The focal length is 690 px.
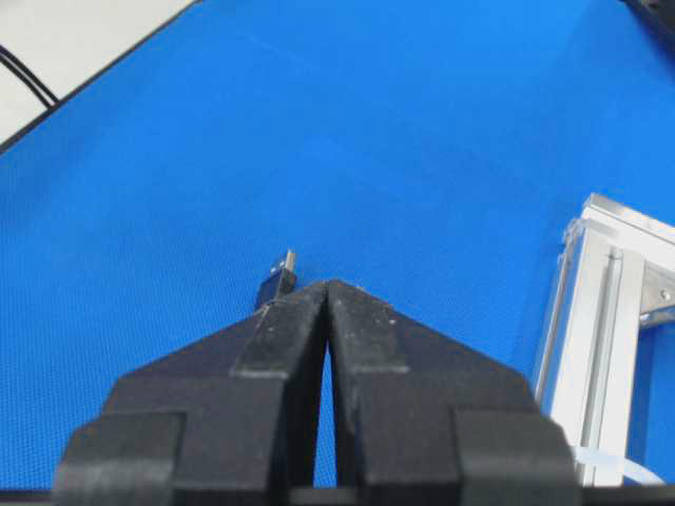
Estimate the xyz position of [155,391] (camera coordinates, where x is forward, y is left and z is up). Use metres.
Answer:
(0.090, 0.023, -0.017)

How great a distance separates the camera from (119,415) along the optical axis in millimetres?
84

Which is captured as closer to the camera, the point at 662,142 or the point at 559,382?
the point at 559,382

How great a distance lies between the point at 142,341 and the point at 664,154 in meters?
0.335

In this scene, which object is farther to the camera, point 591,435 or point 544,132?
point 544,132

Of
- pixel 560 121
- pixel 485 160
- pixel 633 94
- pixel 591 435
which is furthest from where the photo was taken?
pixel 633 94

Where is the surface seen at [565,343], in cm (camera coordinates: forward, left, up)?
(26.5, -9.0, -3.1)

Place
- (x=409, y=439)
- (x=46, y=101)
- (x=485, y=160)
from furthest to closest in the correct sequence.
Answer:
1. (x=485, y=160)
2. (x=46, y=101)
3. (x=409, y=439)

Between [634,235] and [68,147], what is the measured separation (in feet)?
0.882

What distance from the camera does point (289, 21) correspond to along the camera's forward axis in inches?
16.79

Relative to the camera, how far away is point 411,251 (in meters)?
0.318

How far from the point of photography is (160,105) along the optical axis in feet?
1.148

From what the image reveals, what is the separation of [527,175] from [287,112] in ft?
0.445

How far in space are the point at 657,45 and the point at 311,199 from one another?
1.143 feet

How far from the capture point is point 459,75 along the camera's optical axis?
428mm

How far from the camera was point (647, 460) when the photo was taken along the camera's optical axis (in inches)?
10.61

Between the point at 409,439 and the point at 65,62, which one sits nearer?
the point at 409,439

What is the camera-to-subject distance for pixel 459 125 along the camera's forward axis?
15.47 inches

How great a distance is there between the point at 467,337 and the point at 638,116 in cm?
24.4

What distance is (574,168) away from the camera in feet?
1.279

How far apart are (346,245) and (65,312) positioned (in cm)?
12.2

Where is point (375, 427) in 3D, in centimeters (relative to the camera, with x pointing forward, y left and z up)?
(8.2, -0.5, -2.0)

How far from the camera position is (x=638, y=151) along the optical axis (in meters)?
0.417
